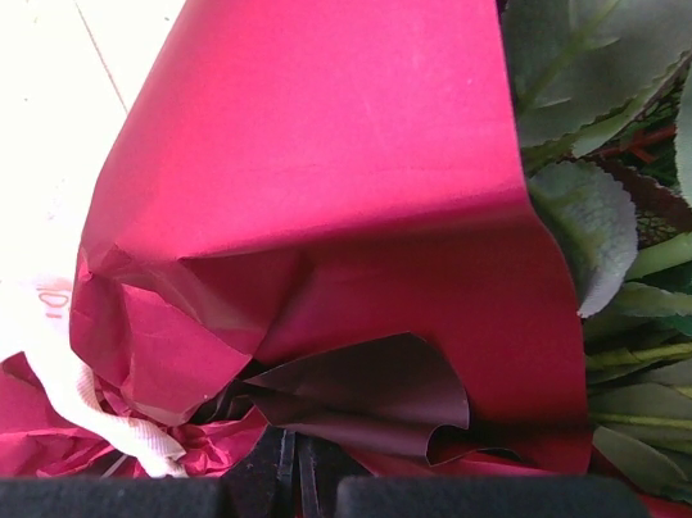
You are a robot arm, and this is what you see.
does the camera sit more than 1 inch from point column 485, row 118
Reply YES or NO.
YES

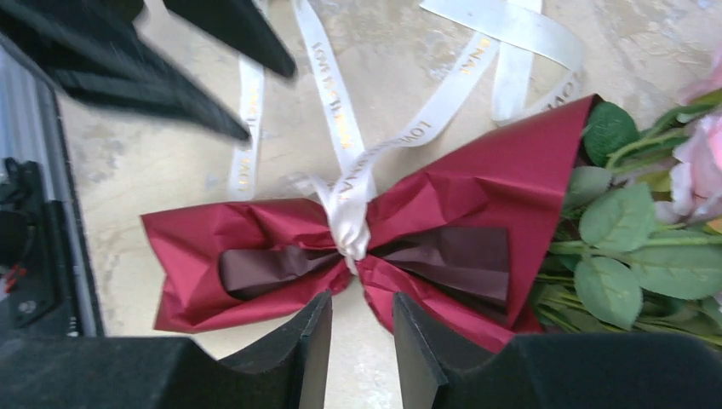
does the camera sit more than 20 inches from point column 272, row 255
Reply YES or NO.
NO

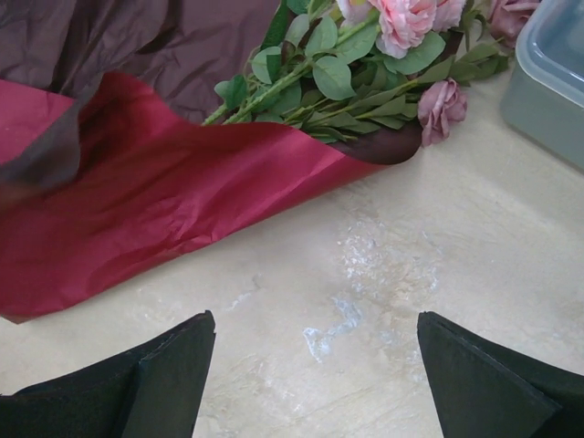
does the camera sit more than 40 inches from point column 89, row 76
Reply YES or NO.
NO

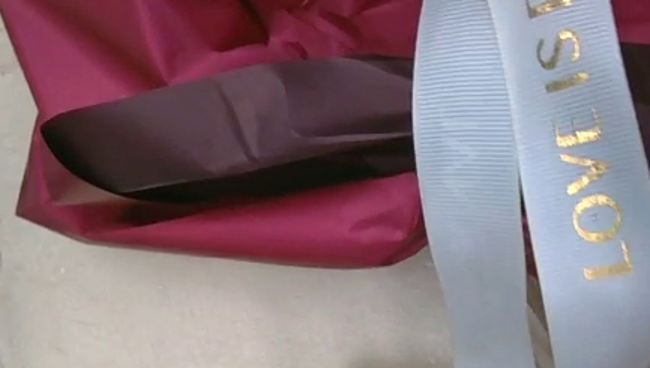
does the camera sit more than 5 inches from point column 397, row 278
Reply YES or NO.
YES

